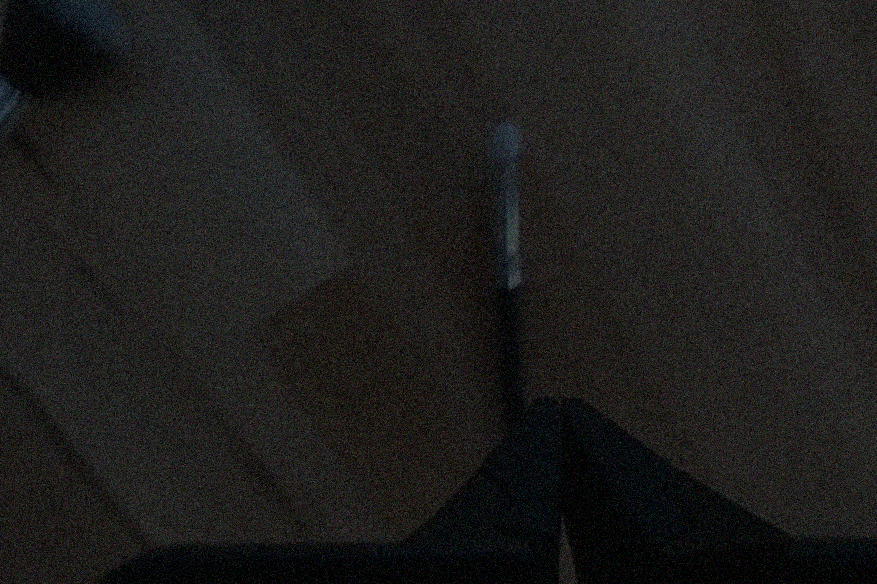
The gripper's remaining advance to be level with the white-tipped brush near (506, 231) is 47 mm.
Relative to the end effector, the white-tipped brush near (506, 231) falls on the left.
